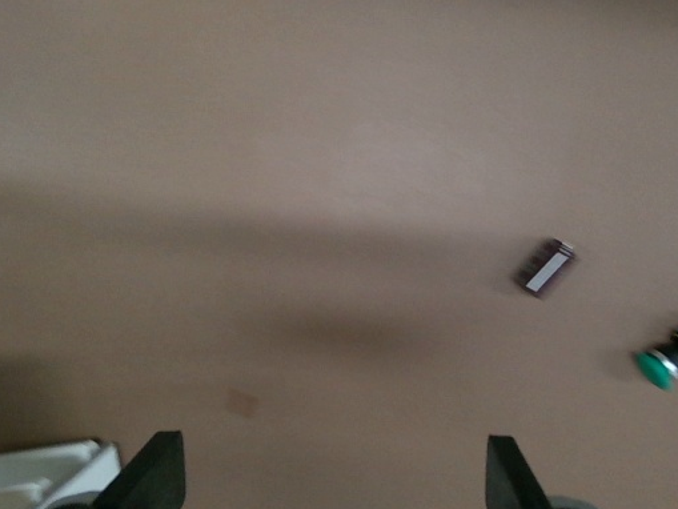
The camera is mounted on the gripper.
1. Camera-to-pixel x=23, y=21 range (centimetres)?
Pixel x=23, y=21 sits about 48.6 centimetres away.
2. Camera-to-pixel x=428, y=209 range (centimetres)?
Pixel x=428, y=209 sits about 47.4 centimetres away.
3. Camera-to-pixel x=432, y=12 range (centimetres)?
Pixel x=432, y=12 sits about 45.4 centimetres away.
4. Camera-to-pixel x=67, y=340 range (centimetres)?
Pixel x=67, y=340 sits about 51.9 centimetres away.
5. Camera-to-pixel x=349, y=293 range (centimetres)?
Pixel x=349, y=293 sits about 49.0 centimetres away.
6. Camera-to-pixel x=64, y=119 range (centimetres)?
Pixel x=64, y=119 sits about 49.3 centimetres away.
